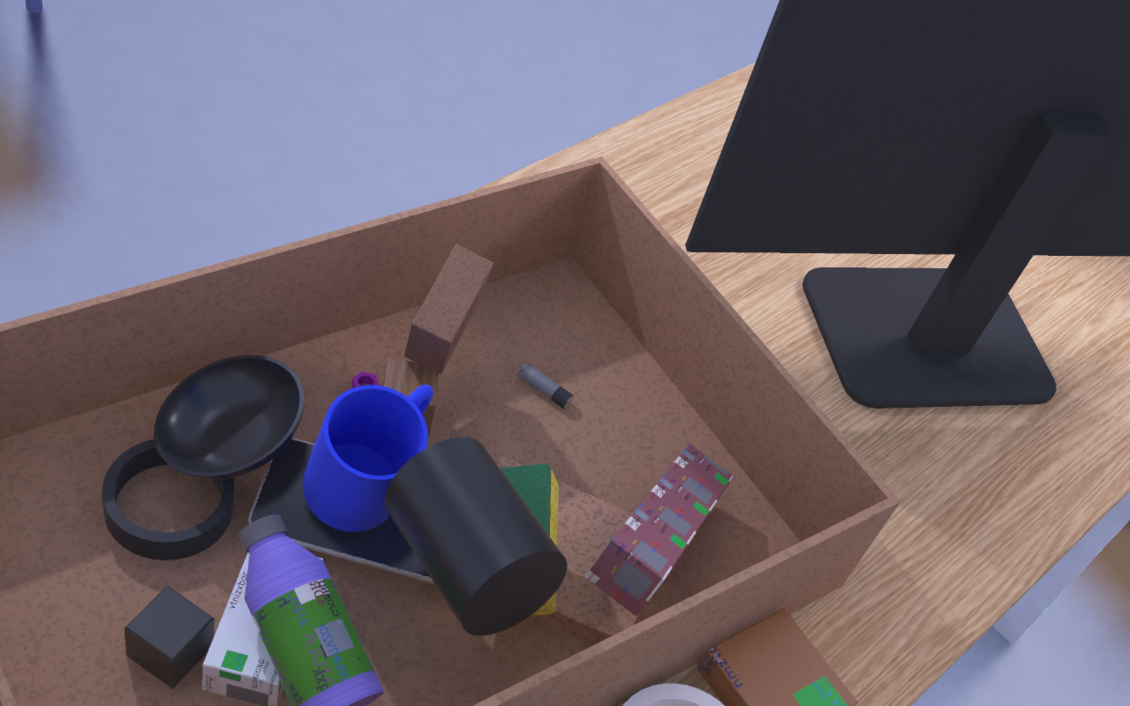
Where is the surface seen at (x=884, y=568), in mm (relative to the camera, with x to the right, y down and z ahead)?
(260, 176, 1089)

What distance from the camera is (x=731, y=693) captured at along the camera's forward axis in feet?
3.155

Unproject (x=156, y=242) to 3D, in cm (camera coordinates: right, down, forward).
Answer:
(-62.9, -17.1, 205.9)

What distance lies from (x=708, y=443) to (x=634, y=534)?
223mm

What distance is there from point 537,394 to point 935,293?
38.0 centimetres

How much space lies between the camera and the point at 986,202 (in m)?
1.135

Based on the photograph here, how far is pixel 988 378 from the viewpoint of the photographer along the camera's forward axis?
124.7 centimetres

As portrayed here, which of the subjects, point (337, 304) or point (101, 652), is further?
point (337, 304)

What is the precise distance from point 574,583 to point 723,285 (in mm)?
393

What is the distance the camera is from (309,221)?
215.7 centimetres

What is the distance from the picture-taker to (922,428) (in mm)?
1201

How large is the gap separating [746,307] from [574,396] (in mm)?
217

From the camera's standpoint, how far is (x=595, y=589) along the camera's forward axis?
99.1 cm

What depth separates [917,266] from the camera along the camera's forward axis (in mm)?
1347

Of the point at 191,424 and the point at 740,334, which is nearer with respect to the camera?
the point at 191,424

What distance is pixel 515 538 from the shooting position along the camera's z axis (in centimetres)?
82.0

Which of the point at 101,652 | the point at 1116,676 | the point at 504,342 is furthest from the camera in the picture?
the point at 1116,676
